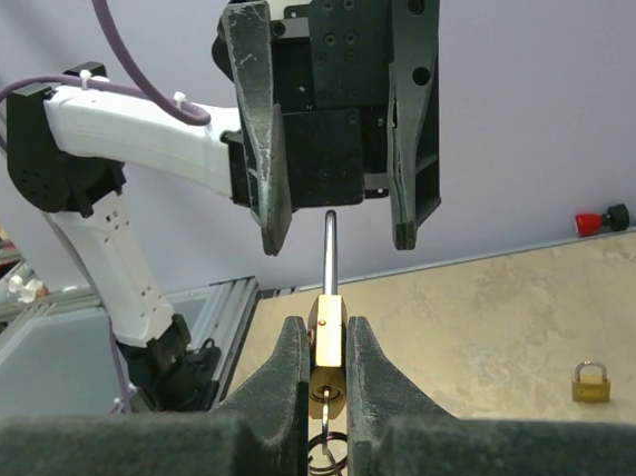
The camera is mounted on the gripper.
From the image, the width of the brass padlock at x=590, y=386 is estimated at 3.5 cm.
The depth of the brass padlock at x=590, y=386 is 51.3 cm.
